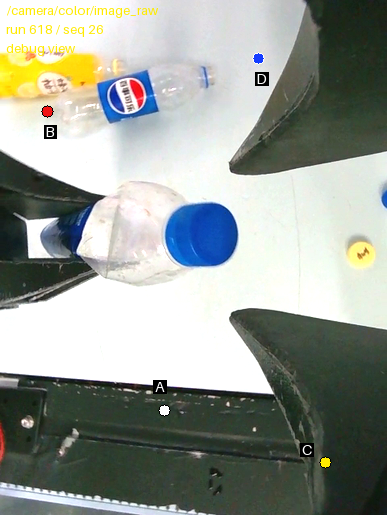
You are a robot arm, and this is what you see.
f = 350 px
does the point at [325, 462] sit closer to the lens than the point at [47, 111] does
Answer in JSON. {"answer": true}
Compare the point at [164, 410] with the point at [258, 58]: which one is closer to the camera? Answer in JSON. {"answer": "point at [164, 410]"}
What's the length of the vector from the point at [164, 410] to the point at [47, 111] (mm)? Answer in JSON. {"answer_mm": 484}
